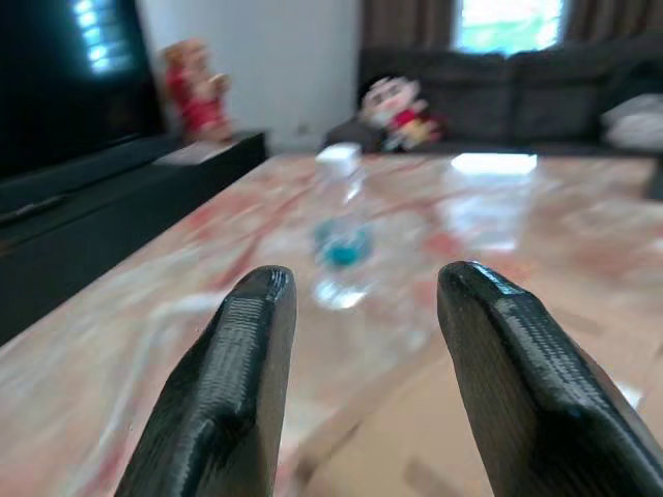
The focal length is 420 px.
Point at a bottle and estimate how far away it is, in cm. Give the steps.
Location: (342, 235)
Endpoints: (342, 144), (342, 308)
Size in pixels = 308 - 144 = 164 px
Real size ~ 14.4 cm
Distance from the camera = focal length * real size / size in pixels = 420 * 14.4 / 164 = 36.9 cm
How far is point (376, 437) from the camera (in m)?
0.234
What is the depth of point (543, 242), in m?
0.481
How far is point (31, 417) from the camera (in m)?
0.285
